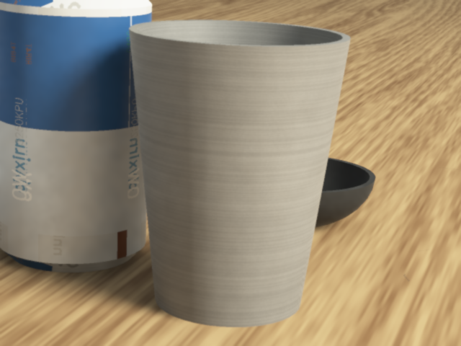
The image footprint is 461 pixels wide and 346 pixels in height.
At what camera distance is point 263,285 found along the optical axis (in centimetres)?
40.6

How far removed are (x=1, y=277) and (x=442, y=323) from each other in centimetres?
18.7

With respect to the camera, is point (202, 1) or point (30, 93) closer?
point (30, 93)

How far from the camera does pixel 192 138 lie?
1.265ft

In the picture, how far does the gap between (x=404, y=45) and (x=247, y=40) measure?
3.048ft

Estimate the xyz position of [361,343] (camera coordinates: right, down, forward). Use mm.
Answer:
(50, 65, 399)

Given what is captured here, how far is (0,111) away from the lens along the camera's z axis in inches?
17.91

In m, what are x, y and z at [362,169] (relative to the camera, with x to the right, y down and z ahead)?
(0.071, -0.002, 0.565)

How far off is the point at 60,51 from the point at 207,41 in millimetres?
63

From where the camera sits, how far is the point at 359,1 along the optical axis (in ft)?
6.567

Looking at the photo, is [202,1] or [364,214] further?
[202,1]

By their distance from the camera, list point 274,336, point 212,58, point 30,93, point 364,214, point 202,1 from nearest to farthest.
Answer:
point 212,58 → point 274,336 → point 30,93 → point 364,214 → point 202,1

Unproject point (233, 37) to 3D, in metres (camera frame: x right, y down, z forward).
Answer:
(0.001, -0.058, 0.451)

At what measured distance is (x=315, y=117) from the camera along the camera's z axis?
39.2 centimetres

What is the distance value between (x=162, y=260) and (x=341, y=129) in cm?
40.5

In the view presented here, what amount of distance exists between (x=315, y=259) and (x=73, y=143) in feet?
0.426

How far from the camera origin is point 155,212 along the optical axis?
410 mm

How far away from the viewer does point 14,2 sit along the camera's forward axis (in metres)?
0.436

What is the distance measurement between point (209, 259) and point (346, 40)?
0.098 meters

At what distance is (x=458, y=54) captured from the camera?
1.278 m

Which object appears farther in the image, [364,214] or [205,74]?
[364,214]

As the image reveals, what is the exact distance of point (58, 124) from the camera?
17.32 inches

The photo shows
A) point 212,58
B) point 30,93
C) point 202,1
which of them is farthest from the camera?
point 202,1
